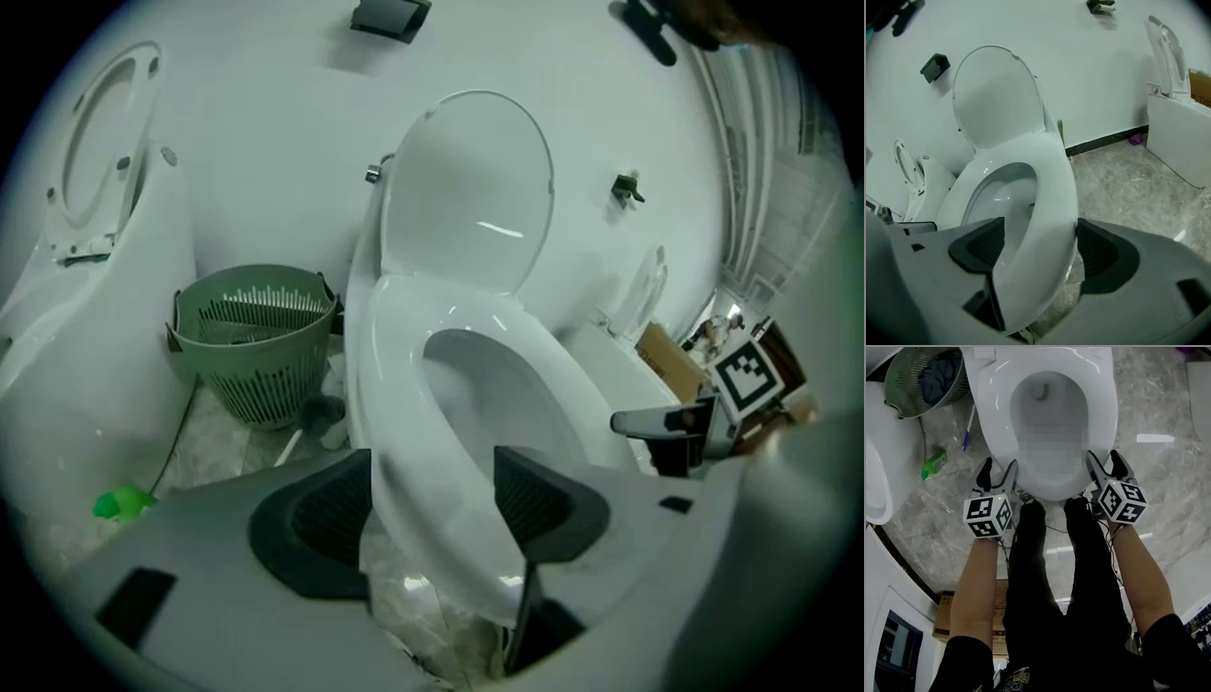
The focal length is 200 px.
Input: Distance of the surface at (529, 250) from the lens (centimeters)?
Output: 40.2
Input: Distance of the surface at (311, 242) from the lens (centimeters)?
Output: 53.7
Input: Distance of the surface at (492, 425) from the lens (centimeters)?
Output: 36.6
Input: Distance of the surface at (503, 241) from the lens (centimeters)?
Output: 37.7
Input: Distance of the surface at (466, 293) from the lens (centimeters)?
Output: 37.2
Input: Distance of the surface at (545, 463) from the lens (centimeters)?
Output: 6.5
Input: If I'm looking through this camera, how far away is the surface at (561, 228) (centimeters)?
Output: 70.2
